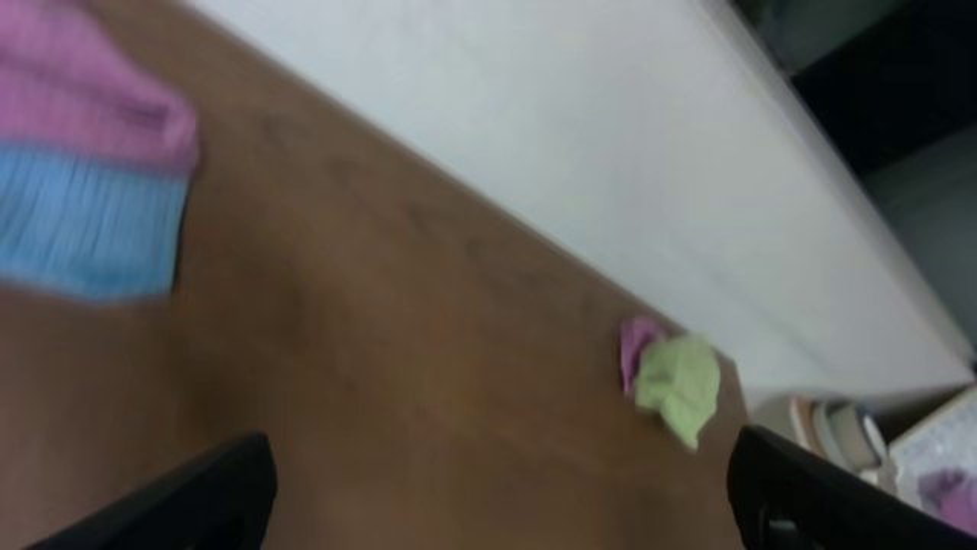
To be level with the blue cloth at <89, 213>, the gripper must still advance 25.6 cm.
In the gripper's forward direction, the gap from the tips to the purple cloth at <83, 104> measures 31.2 cm.
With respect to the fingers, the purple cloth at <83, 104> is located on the left.
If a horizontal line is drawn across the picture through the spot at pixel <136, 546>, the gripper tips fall above it.
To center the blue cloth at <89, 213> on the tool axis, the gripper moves 28.2 cm left and 3.9 cm down.
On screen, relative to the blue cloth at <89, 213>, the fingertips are lower.
